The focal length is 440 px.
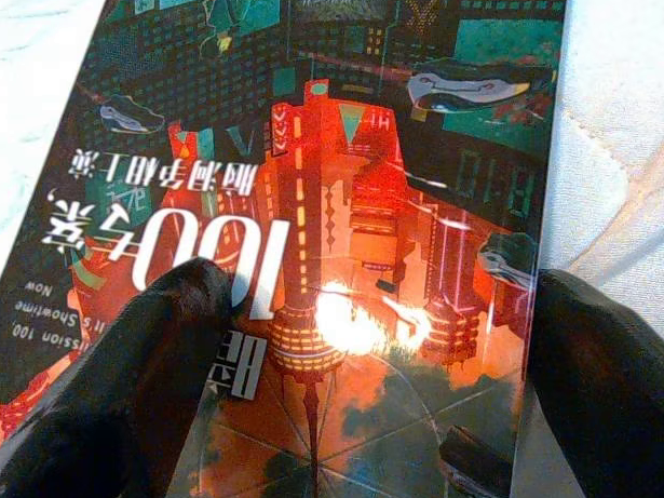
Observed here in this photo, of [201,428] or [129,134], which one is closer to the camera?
[201,428]

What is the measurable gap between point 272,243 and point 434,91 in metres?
0.05

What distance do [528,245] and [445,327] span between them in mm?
25

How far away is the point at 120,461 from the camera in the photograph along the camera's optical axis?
0.198ft

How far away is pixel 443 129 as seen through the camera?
0.343 ft

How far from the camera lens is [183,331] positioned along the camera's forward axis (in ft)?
0.24

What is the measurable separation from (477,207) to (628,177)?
0.04 meters

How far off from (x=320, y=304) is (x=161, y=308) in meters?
0.04

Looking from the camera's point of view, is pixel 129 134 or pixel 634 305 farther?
pixel 129 134

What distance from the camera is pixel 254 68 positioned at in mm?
124

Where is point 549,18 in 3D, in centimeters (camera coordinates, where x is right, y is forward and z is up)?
(5.2, 10.5, 5.5)

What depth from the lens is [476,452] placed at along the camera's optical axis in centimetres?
8.5

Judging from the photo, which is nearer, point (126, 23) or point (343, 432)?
point (343, 432)

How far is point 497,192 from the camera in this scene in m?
0.10

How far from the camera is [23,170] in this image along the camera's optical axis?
152mm

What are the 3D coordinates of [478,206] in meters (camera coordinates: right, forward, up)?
(0.033, 0.098, 0.009)

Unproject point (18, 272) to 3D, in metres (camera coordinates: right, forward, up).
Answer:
(-0.088, 0.124, -0.007)

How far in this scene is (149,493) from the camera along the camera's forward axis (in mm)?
67

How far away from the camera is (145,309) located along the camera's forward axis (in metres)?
0.07

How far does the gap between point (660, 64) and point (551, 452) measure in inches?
3.66

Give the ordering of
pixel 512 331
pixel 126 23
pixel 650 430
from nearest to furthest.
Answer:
pixel 650 430
pixel 512 331
pixel 126 23

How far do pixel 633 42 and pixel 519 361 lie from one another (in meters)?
0.08

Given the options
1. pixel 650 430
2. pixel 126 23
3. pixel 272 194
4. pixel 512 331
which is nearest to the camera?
pixel 650 430
